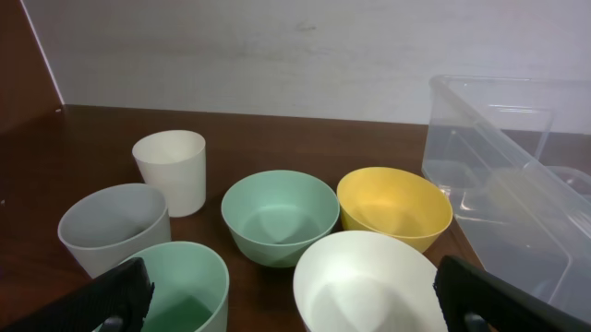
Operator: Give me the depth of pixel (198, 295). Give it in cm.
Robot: The camera is 23.2cm from pixel (198, 295).
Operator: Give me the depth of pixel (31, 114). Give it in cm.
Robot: The camera is 58.3cm from pixel (31, 114).
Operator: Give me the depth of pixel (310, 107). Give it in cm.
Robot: The camera is 60.8cm from pixel (310, 107).
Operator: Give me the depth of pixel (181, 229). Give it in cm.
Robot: The camera is 34.2cm from pixel (181, 229).
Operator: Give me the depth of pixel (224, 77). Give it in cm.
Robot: The camera is 59.0cm from pixel (224, 77).
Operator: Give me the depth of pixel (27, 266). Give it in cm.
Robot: The camera is 29.2cm from pixel (27, 266).
